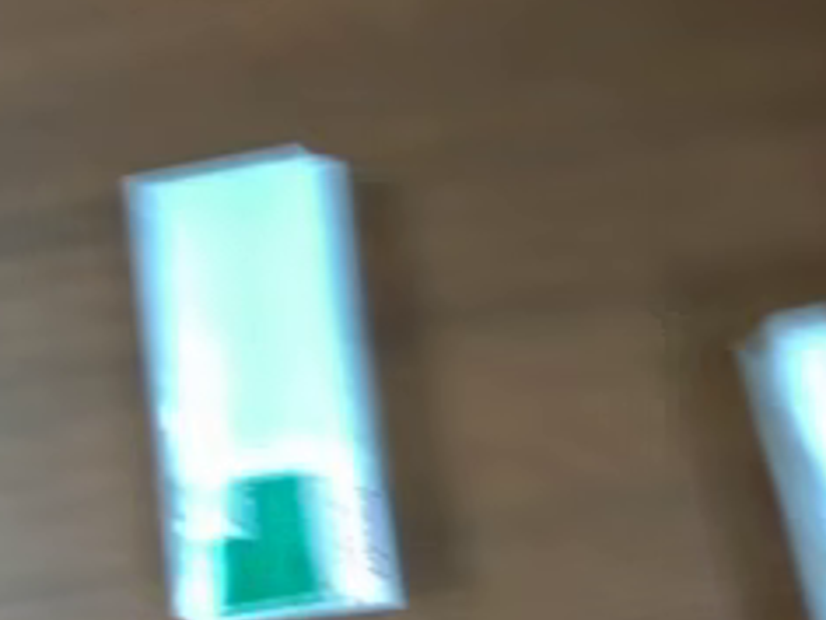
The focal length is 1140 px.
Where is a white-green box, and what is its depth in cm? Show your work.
Position in the image: (239, 222)
Edge pixels: (231, 157), (289, 616)
Size in pixels = sqrt((289 - 231)^2 + (616 - 157)^2) = 463 px
Real size: about 12.3 cm
Depth = focal length * real size / size in pixels = 1140 * 12.3 / 463 = 30.3 cm
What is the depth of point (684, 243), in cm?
31.6
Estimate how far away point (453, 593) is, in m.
0.306
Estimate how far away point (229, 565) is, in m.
0.290
